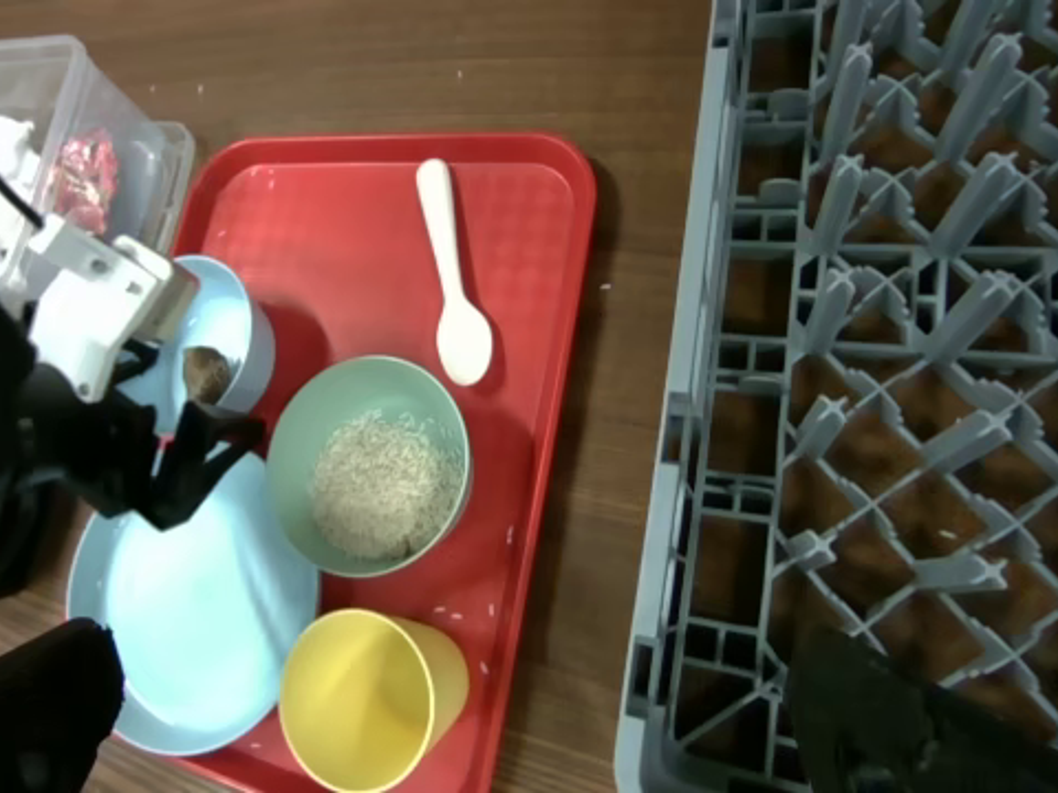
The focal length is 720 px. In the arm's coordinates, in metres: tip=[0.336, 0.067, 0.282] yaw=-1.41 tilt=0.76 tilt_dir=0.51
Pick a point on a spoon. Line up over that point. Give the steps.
Spoon: pixel (463, 329)
Spot straight below the gripper: (627, 616)
Offset right in the image ~ -0.084 m
Offset up in the image ~ 0.162 m
Image right, in the arm's axes = (cos(yaw), sin(yaw)) = (cos(-1.41), sin(-1.41)) = (0.160, -0.987)
Image up, in the arm's axes = (-sin(yaw), cos(yaw)) = (0.987, 0.160)
Move = offset right * image right + offset up * image up = -0.084 * (0.160, -0.987) + 0.162 * (0.987, 0.160) = (0.146, 0.109) m
Target = tip + move = (0.336, 0.067) + (0.146, 0.109) = (0.482, 0.176) m
Distance to move = sqrt(0.146**2 + 0.109**2) = 0.182 m
Already lined up (within 0.02 m)? 0.182 >= 0.02, so no
